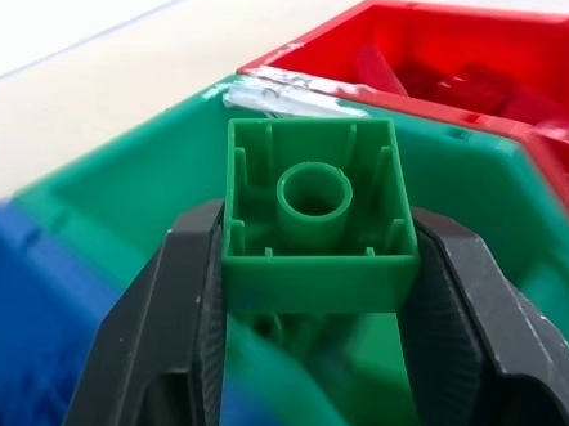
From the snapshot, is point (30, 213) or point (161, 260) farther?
point (30, 213)

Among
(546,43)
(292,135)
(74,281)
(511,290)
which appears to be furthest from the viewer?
(546,43)

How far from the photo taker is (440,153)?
18.3 centimetres

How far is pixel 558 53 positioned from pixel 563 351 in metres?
0.24

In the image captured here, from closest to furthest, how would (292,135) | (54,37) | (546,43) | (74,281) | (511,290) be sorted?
1. (511,290)
2. (292,135)
3. (74,281)
4. (546,43)
5. (54,37)

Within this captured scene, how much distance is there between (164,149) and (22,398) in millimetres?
107

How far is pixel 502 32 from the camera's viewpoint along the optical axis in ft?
0.88

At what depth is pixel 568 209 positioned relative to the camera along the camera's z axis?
6.63 inches

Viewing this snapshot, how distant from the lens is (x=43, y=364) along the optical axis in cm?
18.5

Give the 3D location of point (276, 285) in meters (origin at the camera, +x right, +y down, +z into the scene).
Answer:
(-0.001, 0.012, 0.087)

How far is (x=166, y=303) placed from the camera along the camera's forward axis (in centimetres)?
6.7

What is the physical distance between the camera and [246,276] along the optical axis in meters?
0.08

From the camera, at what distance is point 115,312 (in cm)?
6.7

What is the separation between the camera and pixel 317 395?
9.6 centimetres

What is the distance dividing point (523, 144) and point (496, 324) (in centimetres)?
12.5

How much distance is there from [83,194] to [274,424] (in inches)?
5.05

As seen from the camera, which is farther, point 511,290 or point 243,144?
point 243,144

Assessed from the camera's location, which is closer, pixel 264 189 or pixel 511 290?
pixel 511 290

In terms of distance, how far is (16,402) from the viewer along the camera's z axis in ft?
0.60

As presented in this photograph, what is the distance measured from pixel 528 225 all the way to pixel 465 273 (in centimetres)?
11.5

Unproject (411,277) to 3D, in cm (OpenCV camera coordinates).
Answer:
(2.0, 1.0, 8.3)

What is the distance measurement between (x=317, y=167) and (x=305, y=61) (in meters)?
0.19

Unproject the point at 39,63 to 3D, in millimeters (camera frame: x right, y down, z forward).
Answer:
(-279, -170, 562)
